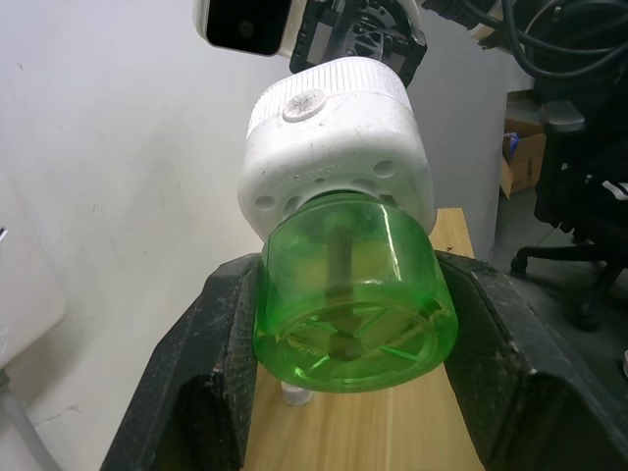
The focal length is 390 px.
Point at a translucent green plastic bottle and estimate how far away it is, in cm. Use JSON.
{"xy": [356, 316], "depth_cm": 7.5}
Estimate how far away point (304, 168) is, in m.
0.10
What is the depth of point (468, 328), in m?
0.07
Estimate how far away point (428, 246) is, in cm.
8.2
